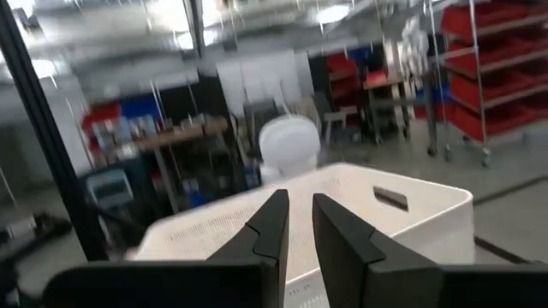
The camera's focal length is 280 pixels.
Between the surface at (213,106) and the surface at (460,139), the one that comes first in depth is the surface at (460,139).
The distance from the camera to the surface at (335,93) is 4.45 m.
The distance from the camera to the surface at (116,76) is 4.19 m.
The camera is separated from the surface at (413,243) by 0.25 m.
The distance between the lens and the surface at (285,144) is 1.89 m.
